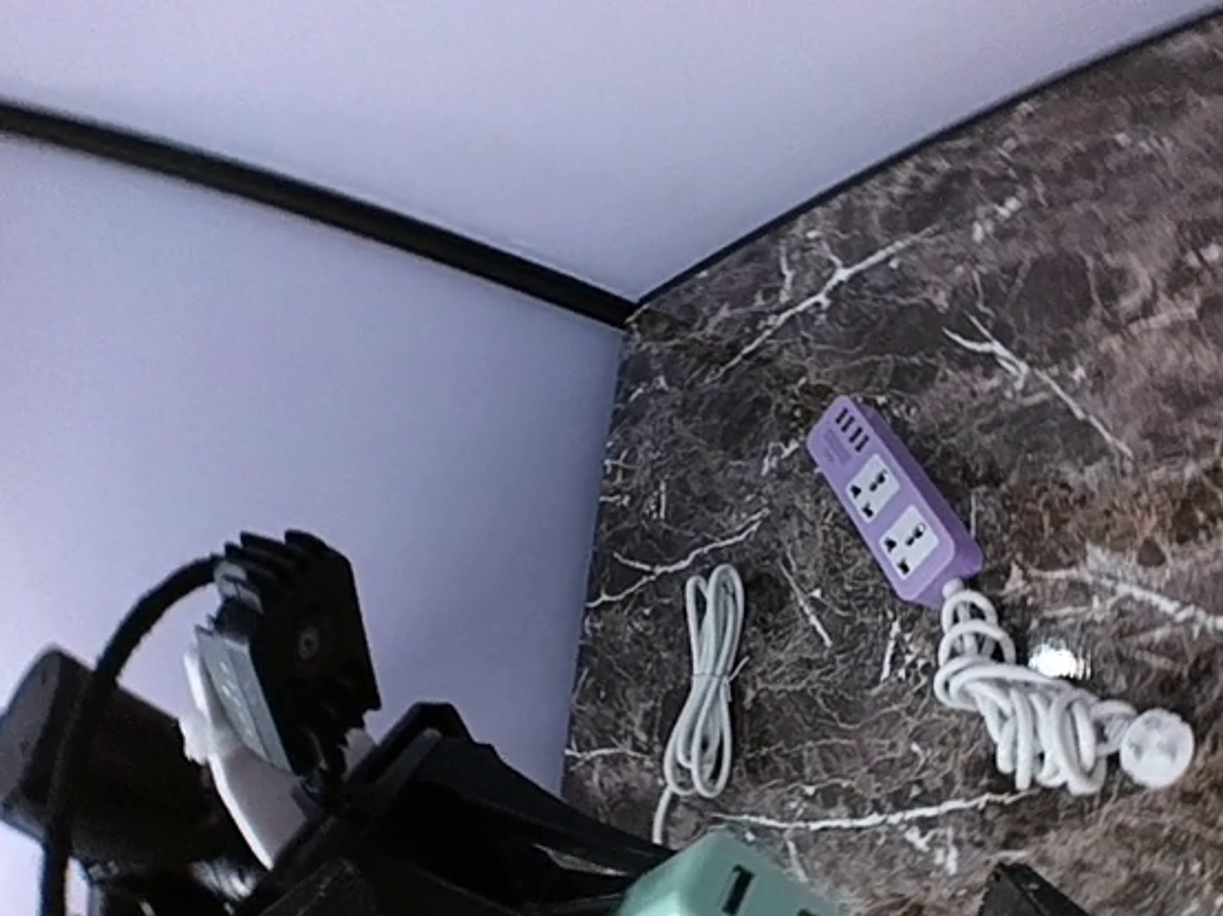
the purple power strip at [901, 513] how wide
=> 0.054 metres.
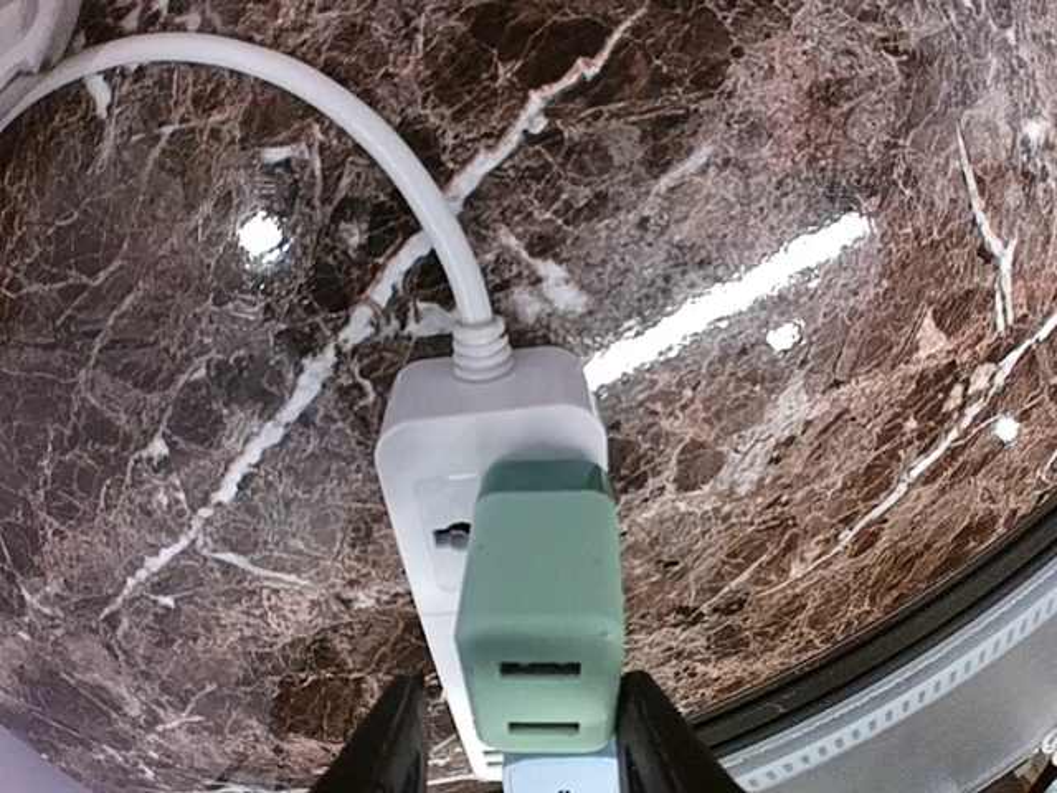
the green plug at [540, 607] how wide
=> 0.025 metres.
